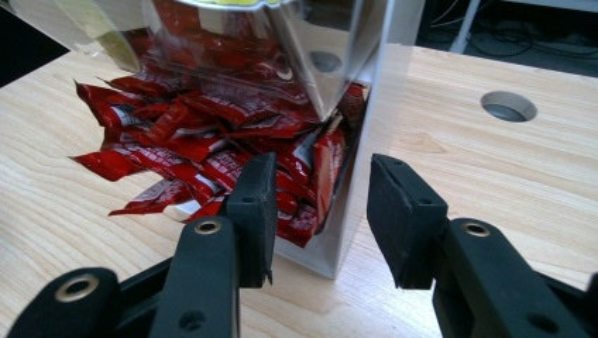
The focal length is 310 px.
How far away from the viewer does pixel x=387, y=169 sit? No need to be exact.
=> 0.09 meters
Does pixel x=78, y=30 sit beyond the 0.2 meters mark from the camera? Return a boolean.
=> False
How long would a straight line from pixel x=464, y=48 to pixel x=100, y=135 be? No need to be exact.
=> 1.71 meters
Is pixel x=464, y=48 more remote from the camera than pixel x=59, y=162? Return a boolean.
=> True
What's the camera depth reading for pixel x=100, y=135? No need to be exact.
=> 0.31 meters
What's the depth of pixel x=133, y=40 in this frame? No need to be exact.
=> 0.10 meters
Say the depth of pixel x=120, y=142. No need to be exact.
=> 0.15 meters
